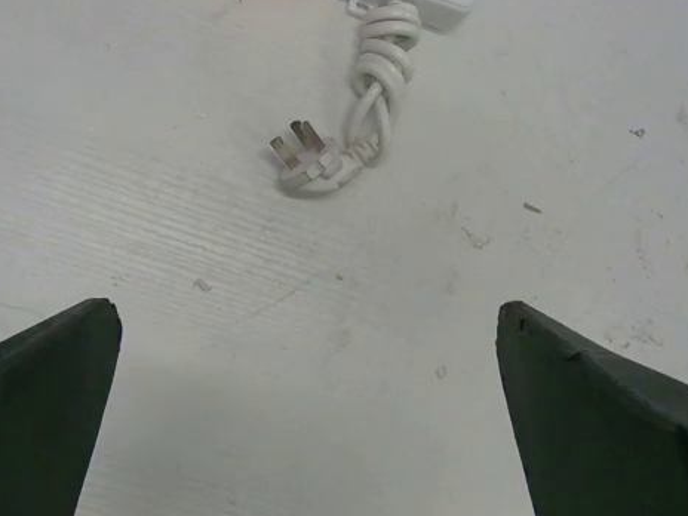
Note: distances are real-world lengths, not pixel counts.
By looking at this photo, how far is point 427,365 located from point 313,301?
73mm

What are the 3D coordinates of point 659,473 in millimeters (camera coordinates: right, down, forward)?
(37, 26, 78)

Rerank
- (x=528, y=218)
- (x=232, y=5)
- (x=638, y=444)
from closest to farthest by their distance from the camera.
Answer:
(x=638, y=444) < (x=232, y=5) < (x=528, y=218)

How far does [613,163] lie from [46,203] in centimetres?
32.4

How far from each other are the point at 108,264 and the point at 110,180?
42 millimetres

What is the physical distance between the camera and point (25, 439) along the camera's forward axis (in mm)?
105

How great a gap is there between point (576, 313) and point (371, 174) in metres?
0.147

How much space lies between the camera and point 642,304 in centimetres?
39.4

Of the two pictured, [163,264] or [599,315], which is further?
[599,315]

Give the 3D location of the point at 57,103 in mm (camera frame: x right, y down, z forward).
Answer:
(-142, -77, 310)

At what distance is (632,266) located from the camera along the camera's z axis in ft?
1.293

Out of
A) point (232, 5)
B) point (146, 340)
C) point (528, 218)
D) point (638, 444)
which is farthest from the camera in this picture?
point (528, 218)

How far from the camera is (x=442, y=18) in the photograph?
36.0cm

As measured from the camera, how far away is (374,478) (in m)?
0.340

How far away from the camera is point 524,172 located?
1.242ft

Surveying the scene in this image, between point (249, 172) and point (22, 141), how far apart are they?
0.111 m

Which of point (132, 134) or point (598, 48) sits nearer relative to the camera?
point (132, 134)

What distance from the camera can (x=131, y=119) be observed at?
320 millimetres

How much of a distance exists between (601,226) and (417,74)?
0.144 metres

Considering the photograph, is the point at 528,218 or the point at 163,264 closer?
the point at 163,264

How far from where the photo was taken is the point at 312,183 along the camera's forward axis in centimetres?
33.4

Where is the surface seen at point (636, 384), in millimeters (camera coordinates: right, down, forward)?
(42, 18, 94)

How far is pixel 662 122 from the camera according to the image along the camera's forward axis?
409 mm
